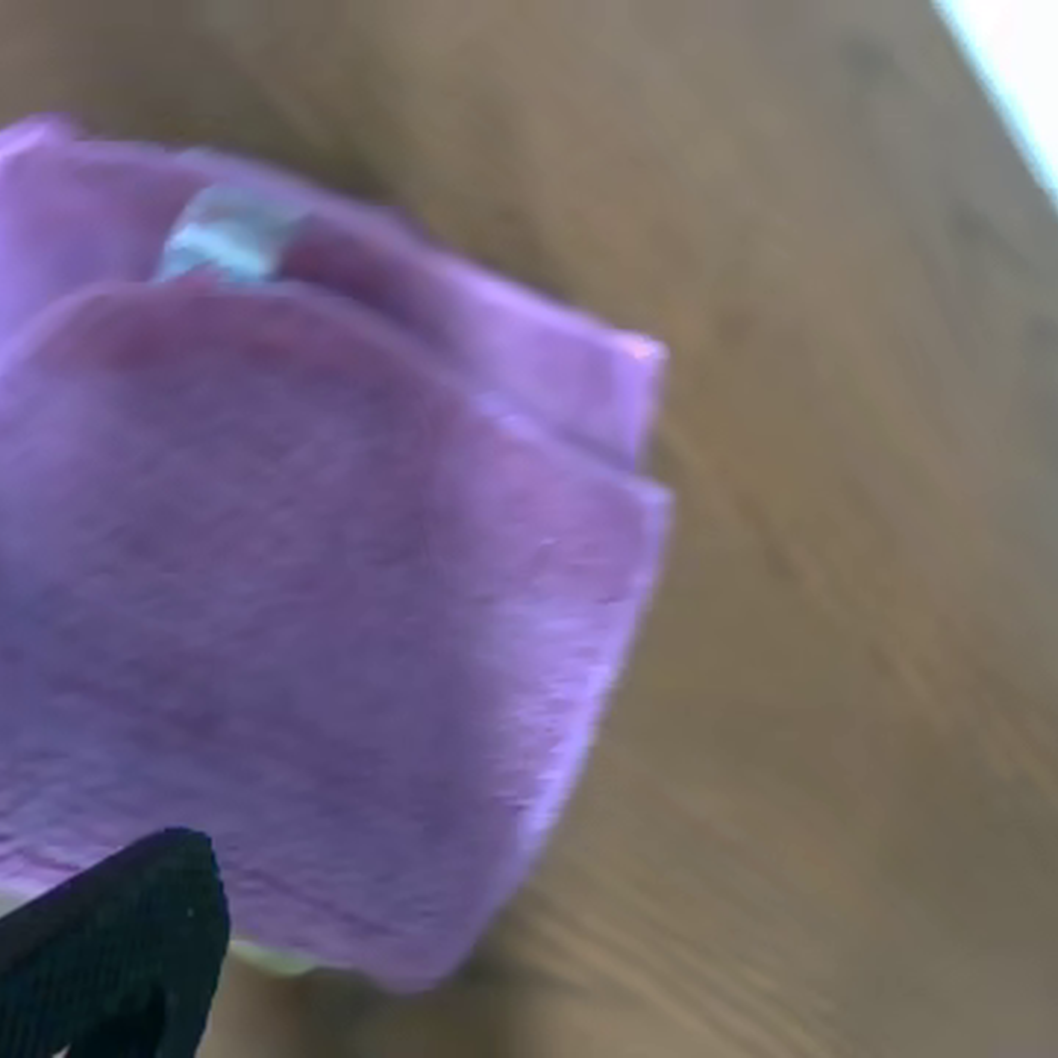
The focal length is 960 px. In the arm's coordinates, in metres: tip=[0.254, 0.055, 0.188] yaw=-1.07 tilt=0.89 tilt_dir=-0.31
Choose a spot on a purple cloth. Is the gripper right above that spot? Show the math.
Purple cloth: at (254, 648)
Where the gripper would land: (191, 740)
Gap right in the picture: about 0.011 m
Gap up in the picture: about 0.020 m
Picture right, in the arm's axes = (cos(yaw), sin(yaw)) = (cos(-1.07), sin(-1.07)) = (0.480, -0.877)
Picture up, in the arm's axes = (-sin(yaw), cos(yaw)) = (0.877, 0.480)
Move = gap right * picture right + gap up * picture up = 0.011 * (0.480, -0.877) + 0.020 * (0.877, 0.480) = (0.023, 0.000) m
Goal = tip + move = (0.254, 0.055) + (0.023, 0.000) = (0.277, 0.055) m
Length of the move = sqrt(0.023^2 + 0.000^2) = 0.023 m
Lined up (within 0.02 m)? 0.023 >= 0.02, so no
